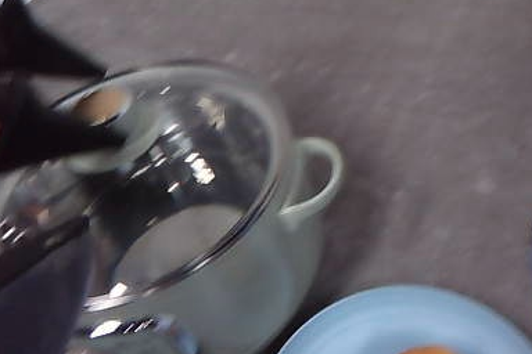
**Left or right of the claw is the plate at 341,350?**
Right

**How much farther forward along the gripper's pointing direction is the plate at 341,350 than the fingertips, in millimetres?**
247 mm

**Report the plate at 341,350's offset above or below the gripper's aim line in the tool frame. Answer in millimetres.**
Down: 254 mm

